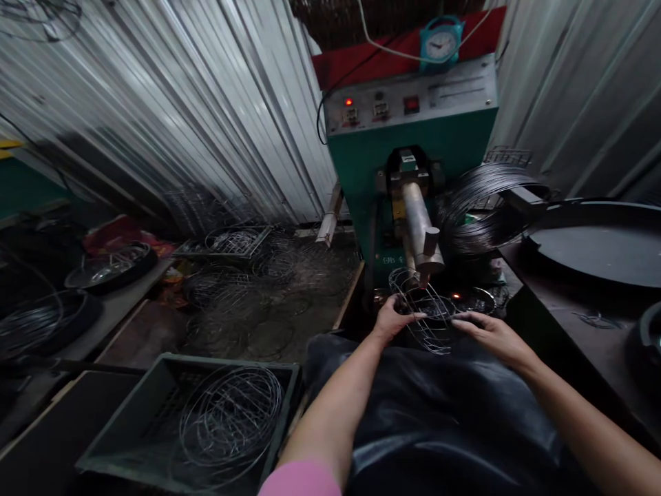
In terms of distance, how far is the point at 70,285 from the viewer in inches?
49.36

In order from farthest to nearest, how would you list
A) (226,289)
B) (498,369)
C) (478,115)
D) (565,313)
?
(226,289) > (565,313) > (478,115) > (498,369)

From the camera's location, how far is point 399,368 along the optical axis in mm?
470

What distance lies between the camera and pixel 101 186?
1603 millimetres

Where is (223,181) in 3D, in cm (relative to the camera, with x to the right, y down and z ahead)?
(-65.1, -54.0, 140.4)

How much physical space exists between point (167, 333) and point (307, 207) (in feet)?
4.149

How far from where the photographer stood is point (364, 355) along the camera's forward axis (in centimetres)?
38.3

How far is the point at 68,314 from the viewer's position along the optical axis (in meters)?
1.003

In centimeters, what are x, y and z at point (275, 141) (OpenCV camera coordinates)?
(-27.2, -70.7, 114.0)

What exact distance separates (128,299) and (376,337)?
1.373 meters

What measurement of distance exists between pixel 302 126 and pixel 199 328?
149.7 cm

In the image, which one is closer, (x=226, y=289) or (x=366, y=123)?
(x=366, y=123)

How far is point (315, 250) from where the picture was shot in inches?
55.79

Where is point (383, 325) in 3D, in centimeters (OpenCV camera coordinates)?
(11.1, 21.0, 43.7)

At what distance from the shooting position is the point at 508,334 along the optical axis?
0.299 meters

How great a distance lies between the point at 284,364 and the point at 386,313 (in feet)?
1.704

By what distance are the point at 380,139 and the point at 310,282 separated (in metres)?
1.074

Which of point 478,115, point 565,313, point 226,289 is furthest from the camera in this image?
point 226,289

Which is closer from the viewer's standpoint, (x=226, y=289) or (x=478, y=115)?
(x=478, y=115)

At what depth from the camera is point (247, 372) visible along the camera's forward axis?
72.9cm

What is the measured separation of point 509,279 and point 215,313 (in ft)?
5.431

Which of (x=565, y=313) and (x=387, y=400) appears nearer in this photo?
(x=387, y=400)

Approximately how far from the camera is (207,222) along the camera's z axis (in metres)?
1.440
